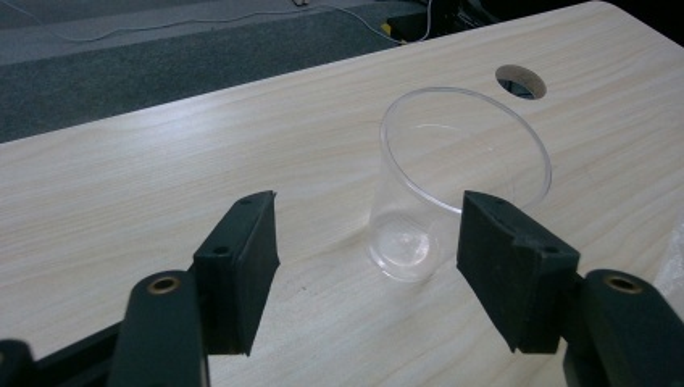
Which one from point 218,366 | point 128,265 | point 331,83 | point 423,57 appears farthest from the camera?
point 423,57

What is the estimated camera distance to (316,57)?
1.352 metres

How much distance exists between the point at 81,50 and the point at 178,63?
0.329 meters

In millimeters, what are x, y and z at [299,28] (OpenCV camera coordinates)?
(-176, -685, 1442)

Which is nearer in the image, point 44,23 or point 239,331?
point 239,331

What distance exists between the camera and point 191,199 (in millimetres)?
218

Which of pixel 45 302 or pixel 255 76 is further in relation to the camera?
pixel 255 76

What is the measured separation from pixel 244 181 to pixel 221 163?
0.021 meters

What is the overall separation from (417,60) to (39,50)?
4.710 ft

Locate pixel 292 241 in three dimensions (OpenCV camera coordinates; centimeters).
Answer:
(-3.0, 2.8, 21.1)

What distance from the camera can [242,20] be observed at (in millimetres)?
1426

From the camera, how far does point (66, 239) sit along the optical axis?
0.638 feet

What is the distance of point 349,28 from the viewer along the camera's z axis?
1.486 m

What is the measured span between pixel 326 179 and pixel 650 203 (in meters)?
0.248

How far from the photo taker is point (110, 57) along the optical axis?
3.968 ft

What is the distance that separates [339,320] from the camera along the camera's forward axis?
18.9 centimetres

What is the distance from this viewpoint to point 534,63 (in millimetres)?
350
